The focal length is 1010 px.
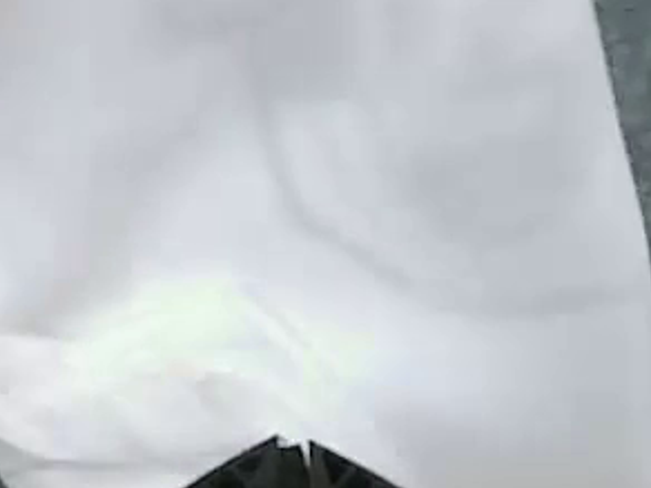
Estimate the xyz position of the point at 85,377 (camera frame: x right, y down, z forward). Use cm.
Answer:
(-4.7, 2.6, 19.7)

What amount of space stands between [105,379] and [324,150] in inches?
2.43

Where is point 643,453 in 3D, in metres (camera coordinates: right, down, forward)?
(0.073, 0.048, 0.227)

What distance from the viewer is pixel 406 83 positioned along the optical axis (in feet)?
0.64

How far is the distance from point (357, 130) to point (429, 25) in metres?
0.02

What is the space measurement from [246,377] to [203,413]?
1.1 cm

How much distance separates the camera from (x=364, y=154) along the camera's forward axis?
7.76 inches

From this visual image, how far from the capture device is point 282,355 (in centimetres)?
20.5

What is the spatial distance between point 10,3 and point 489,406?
0.12 metres

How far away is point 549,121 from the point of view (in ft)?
0.66

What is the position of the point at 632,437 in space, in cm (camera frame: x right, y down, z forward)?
(7.0, 4.4, 22.6)

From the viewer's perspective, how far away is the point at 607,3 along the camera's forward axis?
19.7 centimetres

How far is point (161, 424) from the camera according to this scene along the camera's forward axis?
20.0 cm

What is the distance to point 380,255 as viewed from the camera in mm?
203

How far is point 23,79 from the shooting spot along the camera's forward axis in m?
0.18

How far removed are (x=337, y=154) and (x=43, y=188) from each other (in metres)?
0.06

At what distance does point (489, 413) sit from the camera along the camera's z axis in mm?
218

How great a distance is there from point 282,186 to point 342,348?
3.6 centimetres
